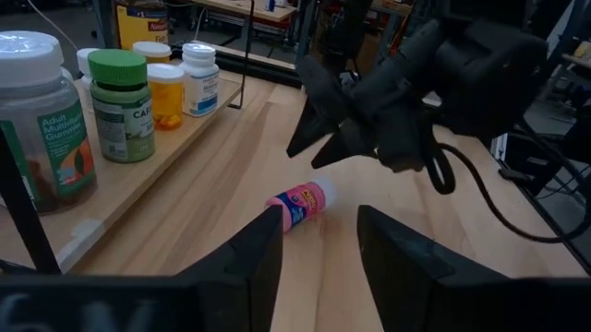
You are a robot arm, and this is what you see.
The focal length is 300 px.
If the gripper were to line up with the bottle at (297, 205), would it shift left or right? Left
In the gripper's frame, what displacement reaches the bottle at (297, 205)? 11 millimetres to the left, 83 millimetres down, 177 millimetres forward
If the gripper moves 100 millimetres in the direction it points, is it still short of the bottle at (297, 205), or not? Yes
